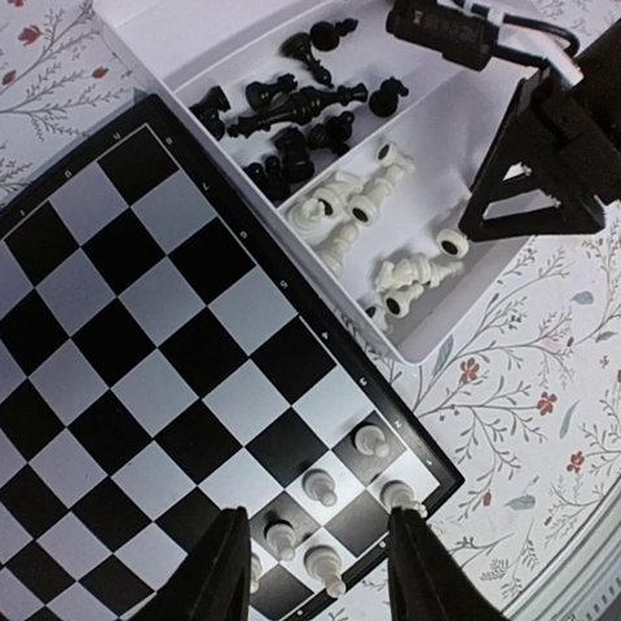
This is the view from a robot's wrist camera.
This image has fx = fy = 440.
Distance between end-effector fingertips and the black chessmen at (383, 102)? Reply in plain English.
That's about 23.0 centimetres.

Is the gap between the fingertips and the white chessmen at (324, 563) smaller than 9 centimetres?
No.

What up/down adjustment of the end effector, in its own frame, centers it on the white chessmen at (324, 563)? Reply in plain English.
It's 12.6 centimetres down in the gripper's frame.

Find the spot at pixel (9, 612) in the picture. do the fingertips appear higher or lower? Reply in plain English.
The fingertips are higher in the picture.

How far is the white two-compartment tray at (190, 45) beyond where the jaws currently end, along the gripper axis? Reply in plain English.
About 20.3 centimetres along the axis.

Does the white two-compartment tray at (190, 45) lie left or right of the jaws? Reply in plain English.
I'm going with left.

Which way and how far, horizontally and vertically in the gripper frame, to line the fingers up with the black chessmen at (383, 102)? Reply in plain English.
Go 3.7 centimetres right and 9.1 centimetres up.

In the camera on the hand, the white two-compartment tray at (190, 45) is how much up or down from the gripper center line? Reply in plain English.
A correction of 12.9 centimetres up.

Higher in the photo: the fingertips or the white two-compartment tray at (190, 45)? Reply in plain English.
The white two-compartment tray at (190, 45) is higher in the photo.

